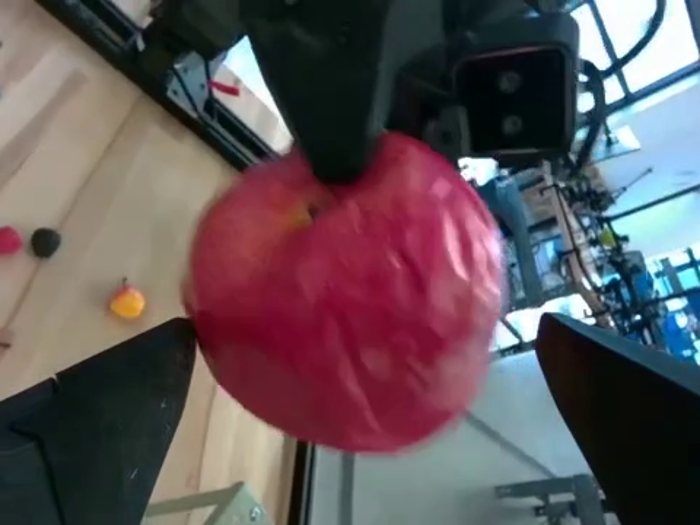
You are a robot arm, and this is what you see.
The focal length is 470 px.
What's farther from the viewpoint: the spot at x=190, y=34 or the spot at x=538, y=183?
a: the spot at x=538, y=183
b: the spot at x=190, y=34
a
What's farther from the viewpoint: the spot at x=518, y=457 or the spot at x=675, y=193?
a: the spot at x=518, y=457
b: the spot at x=675, y=193
b
What's farther from the viewpoint: the spot at x=64, y=83 or the spot at x=134, y=404?
a: the spot at x=134, y=404
b: the spot at x=64, y=83
b
How long would a straight line from the spot at x=241, y=260 to the spot at x=190, y=34 be?
a: 26.1 cm
b: 13.0 cm
c: 52.4 cm
d: 6.5 cm
c
Give me the depth of the spot at x=241, y=260.
a: 2.7 cm
b: 9.5 cm
c: 5.0 cm
d: 1.4 cm
b
The spot at x=134, y=404 is how far from the spot at x=538, y=183?
a: 282.8 cm
b: 418.8 cm
b
